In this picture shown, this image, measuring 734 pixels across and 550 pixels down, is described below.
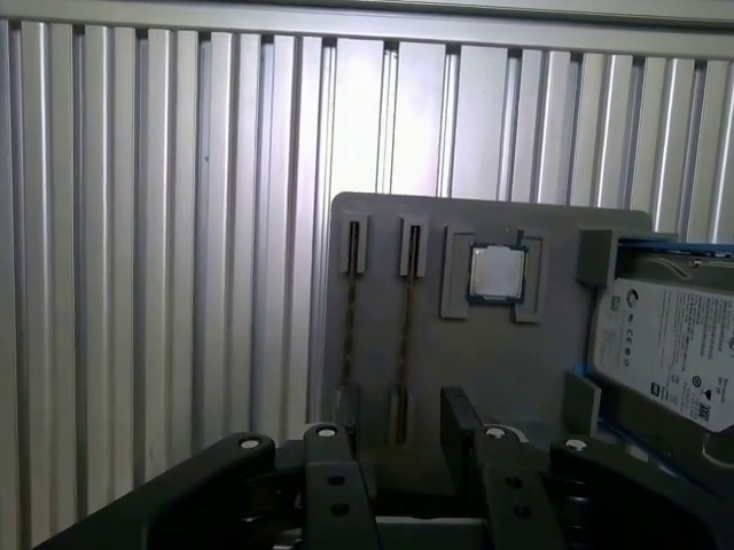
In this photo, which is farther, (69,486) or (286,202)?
(69,486)

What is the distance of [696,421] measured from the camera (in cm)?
19.8

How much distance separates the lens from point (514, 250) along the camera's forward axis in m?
0.28

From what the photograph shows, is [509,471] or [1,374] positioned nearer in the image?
[509,471]

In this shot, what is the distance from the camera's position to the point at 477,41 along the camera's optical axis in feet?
0.93

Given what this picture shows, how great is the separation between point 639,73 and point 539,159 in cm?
8.3

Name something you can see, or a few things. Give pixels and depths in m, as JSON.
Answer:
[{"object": "grey holder", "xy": [515, 368], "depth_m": 0.295}, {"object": "ram", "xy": [407, 321], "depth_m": 0.289}]

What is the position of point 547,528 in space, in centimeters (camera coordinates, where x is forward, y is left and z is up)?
(7.5, -3.0, -4.2)

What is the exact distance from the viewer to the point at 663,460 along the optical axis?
21.7 cm

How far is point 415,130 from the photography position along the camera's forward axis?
288 mm

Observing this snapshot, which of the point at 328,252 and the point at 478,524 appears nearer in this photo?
the point at 478,524

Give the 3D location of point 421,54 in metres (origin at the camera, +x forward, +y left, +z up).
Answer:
(0.284, -0.034, 0.142)

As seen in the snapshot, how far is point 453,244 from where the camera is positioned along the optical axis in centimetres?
28.0

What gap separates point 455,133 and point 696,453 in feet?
0.70

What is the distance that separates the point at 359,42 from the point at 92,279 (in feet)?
0.76

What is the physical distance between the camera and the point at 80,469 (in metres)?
0.31

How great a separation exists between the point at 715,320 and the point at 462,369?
14.1 centimetres

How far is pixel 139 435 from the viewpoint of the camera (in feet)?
1.02
